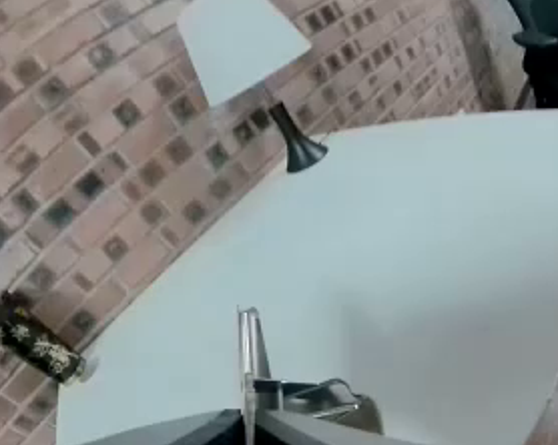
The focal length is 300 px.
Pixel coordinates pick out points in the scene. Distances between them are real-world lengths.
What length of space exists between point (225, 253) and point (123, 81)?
0.38 metres

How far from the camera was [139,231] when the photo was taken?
545 millimetres

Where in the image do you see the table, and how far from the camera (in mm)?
(436, 261), 267 mm

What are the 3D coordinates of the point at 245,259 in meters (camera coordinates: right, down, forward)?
(-0.049, 0.055, 0.449)

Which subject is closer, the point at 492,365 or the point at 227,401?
the point at 492,365

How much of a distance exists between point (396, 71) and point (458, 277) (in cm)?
88.3

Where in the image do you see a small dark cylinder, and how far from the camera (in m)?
[33, 339], 0.371 m

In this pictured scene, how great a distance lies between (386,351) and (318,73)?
0.71 meters

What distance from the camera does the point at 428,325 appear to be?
0.22 meters

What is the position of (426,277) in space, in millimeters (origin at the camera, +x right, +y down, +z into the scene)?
(133, 46, 259)

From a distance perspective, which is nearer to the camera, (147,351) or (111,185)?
(147,351)

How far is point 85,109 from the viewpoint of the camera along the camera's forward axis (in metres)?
0.47

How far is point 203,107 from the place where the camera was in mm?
594

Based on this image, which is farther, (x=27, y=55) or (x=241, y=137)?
(x=241, y=137)

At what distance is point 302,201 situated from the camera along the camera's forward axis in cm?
50.3

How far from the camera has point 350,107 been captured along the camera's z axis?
0.82 metres

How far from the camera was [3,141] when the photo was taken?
1.283 feet

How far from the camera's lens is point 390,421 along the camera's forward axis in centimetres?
17.4

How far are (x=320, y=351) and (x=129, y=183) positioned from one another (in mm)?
460
